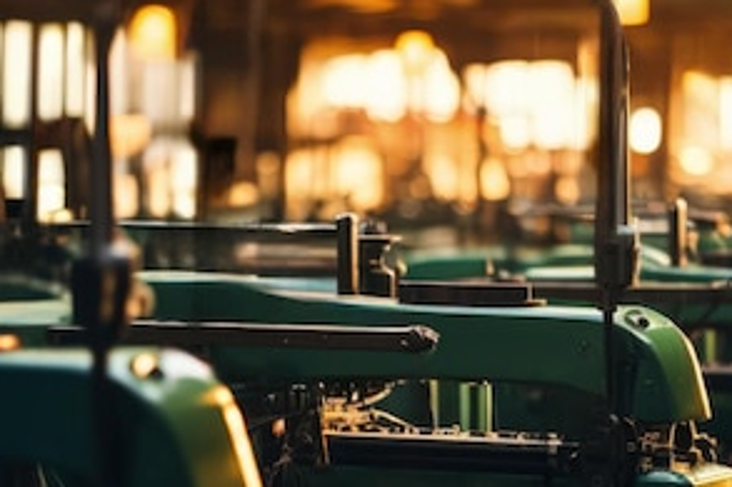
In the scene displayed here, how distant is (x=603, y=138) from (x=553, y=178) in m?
10.6

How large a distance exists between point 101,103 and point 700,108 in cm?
2076

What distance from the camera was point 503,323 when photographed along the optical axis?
437cm

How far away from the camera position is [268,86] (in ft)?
58.4

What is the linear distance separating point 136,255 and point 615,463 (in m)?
1.37

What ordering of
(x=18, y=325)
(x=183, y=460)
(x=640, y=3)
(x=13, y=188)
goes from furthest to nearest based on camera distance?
1. (x=13, y=188)
2. (x=640, y=3)
3. (x=18, y=325)
4. (x=183, y=460)

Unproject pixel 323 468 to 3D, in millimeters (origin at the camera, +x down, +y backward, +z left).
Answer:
(332, -4488, 63)

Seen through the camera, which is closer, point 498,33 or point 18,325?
point 18,325

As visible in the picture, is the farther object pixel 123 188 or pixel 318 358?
pixel 123 188

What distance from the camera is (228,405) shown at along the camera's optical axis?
3025 mm

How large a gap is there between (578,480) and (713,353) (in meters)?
2.20

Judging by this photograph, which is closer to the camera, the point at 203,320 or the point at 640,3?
the point at 203,320

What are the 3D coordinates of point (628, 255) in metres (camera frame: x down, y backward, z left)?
(0.02, -4.16, -0.36)

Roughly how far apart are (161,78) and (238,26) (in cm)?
48

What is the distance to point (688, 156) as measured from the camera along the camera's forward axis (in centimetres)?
2244

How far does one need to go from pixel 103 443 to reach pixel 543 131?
55.4 ft

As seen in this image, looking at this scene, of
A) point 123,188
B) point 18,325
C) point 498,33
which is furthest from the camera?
point 498,33

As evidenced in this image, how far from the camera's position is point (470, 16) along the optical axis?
1604 centimetres

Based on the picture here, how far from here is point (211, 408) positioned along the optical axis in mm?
2982

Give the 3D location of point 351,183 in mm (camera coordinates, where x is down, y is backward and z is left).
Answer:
(-371, -18846, 92)

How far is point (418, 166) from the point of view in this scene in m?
17.9

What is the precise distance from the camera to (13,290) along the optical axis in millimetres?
4831

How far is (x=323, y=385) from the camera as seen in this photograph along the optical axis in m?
4.47
